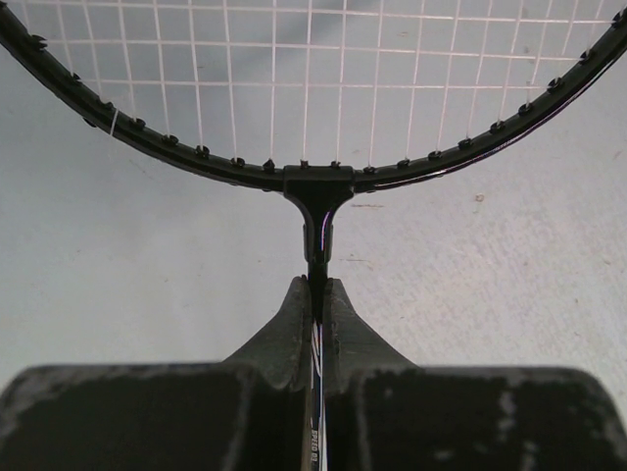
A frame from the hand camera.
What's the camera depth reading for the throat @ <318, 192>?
4.8 inches
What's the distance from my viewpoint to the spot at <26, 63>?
4.2 inches
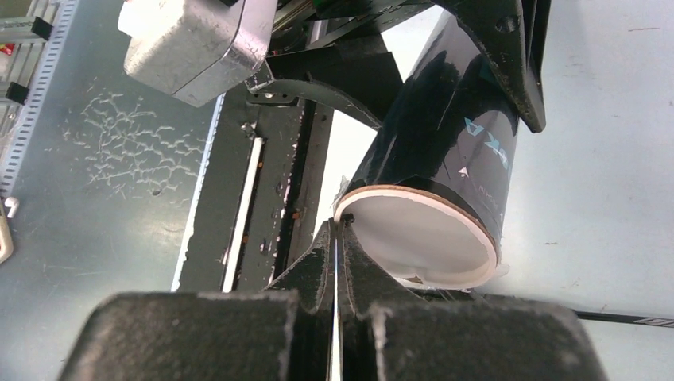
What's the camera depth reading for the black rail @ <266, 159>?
16.6 inches
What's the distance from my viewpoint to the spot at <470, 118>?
5.6 inches
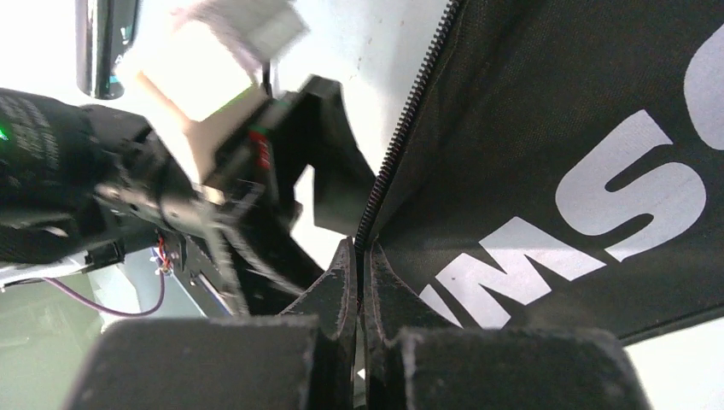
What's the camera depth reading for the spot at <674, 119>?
6.0 inches
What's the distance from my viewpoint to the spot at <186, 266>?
23.9 inches
